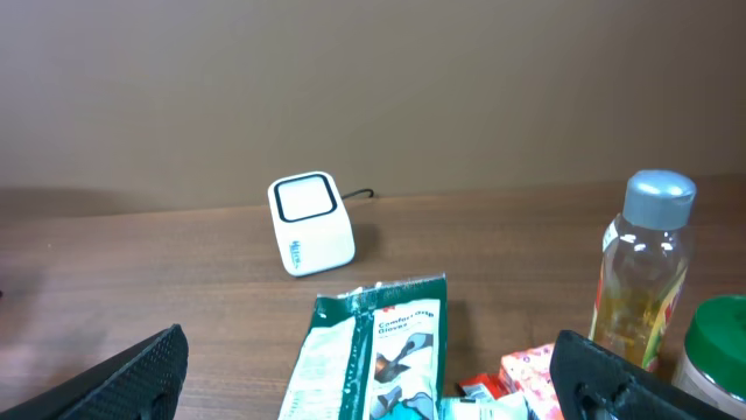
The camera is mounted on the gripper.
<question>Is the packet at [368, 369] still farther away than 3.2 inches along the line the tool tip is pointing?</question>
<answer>Yes.</answer>
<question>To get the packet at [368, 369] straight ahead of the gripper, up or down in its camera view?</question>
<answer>Down.</answer>
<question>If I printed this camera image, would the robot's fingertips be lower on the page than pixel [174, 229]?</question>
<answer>Yes.</answer>
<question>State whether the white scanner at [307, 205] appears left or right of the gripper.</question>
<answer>Left.</answer>
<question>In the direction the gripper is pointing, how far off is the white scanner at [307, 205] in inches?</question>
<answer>14.2 inches.</answer>
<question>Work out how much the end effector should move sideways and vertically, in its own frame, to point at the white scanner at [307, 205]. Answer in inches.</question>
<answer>Left: 3.2 inches, then down: 4.8 inches.</answer>
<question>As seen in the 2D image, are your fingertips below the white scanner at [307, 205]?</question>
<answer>Yes.</answer>
